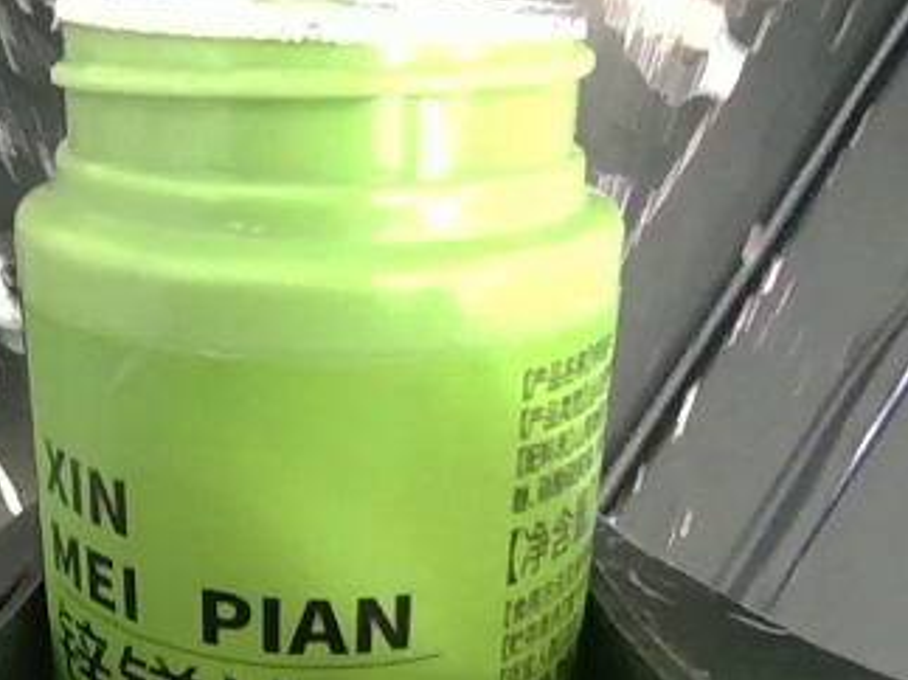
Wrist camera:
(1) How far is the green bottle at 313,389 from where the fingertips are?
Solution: 0.076 m
